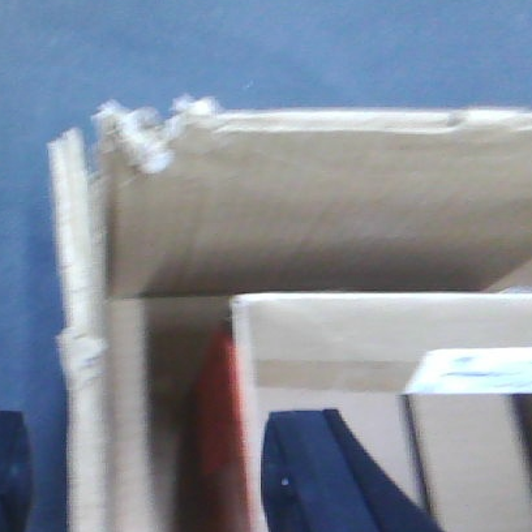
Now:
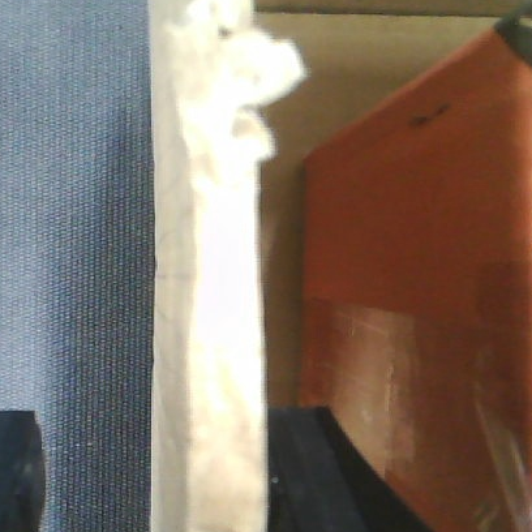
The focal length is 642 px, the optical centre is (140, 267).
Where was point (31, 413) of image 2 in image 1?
on the gripper
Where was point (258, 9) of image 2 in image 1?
[159, 293]
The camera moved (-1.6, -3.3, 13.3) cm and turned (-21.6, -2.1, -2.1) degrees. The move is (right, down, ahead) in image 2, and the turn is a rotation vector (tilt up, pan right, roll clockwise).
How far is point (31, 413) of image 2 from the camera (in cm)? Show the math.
Same point in image 1: it moves with the camera, so can't triangulate
Depth by eye ≈ 10.6 cm
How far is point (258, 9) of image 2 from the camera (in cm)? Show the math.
Same point in image 1: (159, 293)
Lens distortion: small
Corrected for the turn = (159, 293) rotated by (21.6, 2.1, 2.1) degrees = (188, 43)
Disparity in x = 188 - 258 = -70 px
Pixels from centre = 188 - 140 = 48 px
Depth = (focal length × move right - pixels from centre × move ahead) / disparity = (642 × (-1.6) - 48 × 13.3) / (-70) = (-1027.2 - 638.4) / (-70) = -1665.6 / (-70) = 23.8 cm
